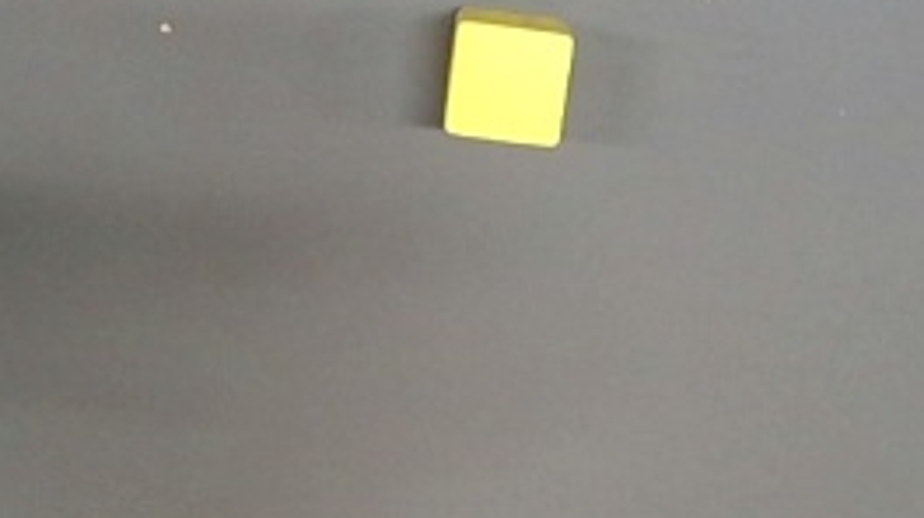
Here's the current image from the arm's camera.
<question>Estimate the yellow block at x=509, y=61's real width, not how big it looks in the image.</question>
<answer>4.7 cm.</answer>
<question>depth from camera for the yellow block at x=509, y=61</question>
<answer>56.4 cm.</answer>
